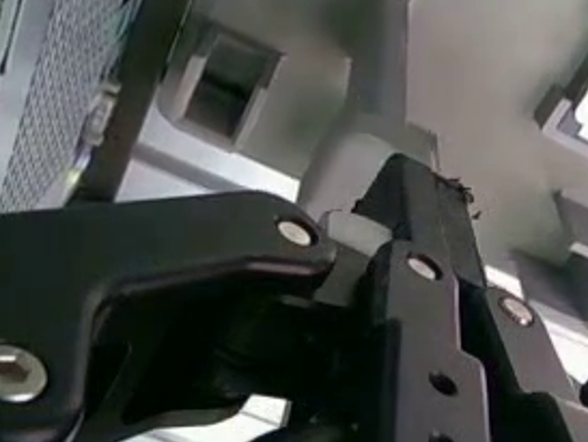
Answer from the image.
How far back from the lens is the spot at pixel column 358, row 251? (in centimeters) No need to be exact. 13 centimeters
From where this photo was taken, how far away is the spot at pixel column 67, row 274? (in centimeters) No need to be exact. 9 centimeters
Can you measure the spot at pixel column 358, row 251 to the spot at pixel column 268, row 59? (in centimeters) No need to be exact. 22 centimeters
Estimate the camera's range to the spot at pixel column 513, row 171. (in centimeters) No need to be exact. 36 centimeters
